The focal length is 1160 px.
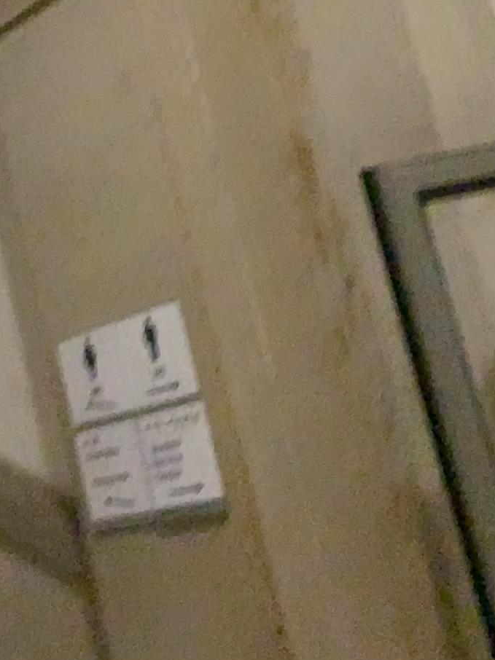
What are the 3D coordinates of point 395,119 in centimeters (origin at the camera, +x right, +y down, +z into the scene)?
(32, -45, 250)

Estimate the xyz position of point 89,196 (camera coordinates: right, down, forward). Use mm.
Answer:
(-361, -306, 2638)

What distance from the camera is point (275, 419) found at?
2.46m

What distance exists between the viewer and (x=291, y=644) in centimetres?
244

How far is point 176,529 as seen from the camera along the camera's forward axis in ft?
8.41

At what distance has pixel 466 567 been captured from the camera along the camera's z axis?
239 centimetres

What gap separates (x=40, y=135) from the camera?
2.72 metres

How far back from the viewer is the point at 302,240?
2.47m

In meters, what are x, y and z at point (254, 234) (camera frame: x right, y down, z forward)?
(0.01, -0.20, 2.48)

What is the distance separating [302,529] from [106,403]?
0.54 metres

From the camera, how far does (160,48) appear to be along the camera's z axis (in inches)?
97.4

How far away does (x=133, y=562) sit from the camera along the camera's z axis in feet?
8.81

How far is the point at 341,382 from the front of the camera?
8.04ft
